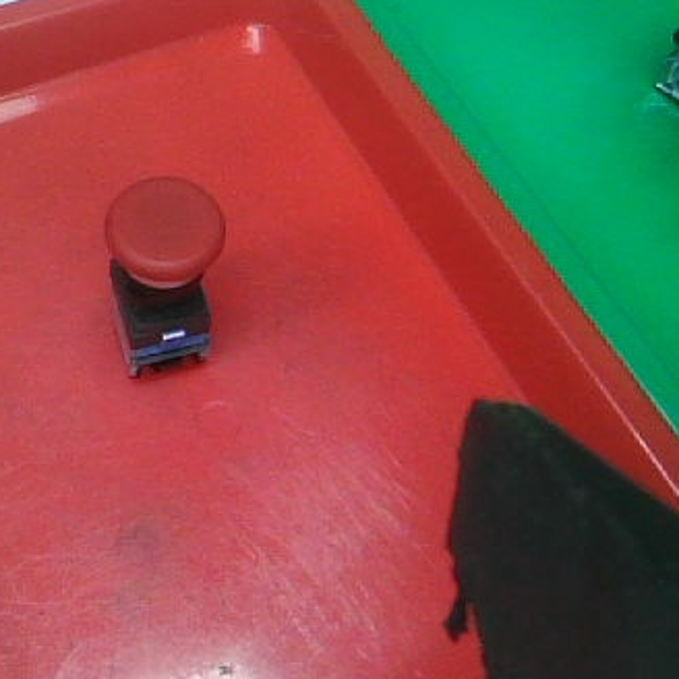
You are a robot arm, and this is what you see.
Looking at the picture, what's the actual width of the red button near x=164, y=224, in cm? 3.7 centimeters
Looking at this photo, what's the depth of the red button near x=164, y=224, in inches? 12.4 inches
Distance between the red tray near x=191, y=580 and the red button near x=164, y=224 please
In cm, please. 11.6 centimeters
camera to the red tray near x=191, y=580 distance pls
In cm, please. 32.9 centimeters
